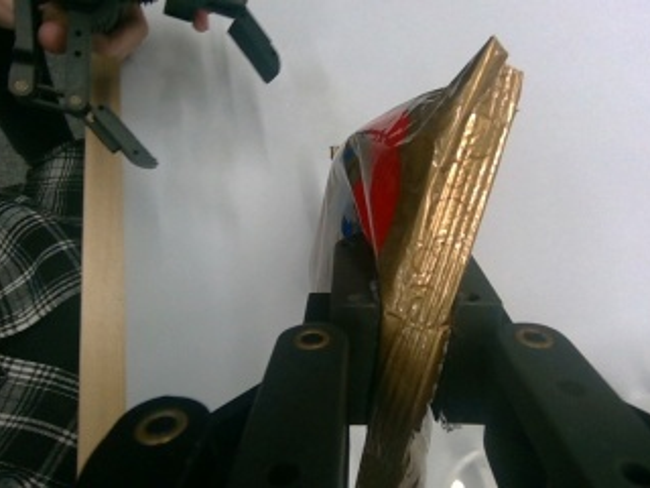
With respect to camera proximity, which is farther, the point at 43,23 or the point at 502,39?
the point at 502,39

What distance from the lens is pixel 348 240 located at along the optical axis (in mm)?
110

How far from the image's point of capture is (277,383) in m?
0.065

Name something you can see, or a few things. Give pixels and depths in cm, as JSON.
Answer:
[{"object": "gold snack packet", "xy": [441, 226], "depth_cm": 7.7}]

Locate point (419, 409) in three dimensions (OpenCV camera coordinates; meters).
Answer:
(0.018, 0.031, 0.081)

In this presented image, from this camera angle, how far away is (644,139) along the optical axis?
320mm

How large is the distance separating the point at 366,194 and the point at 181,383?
0.696ft

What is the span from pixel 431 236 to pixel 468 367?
1.01 inches

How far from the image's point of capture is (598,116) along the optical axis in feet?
1.076

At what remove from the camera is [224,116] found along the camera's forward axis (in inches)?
12.95

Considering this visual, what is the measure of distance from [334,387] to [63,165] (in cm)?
45.9

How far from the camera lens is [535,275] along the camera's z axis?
0.281 m

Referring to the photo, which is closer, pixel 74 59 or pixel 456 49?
pixel 74 59

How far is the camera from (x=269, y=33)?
35.7cm

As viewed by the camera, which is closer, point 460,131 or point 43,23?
point 460,131

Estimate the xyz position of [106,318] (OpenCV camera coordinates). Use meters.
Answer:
(-0.133, 0.045, 0.279)

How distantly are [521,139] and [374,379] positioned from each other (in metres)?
0.294

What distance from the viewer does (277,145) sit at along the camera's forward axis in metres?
0.321
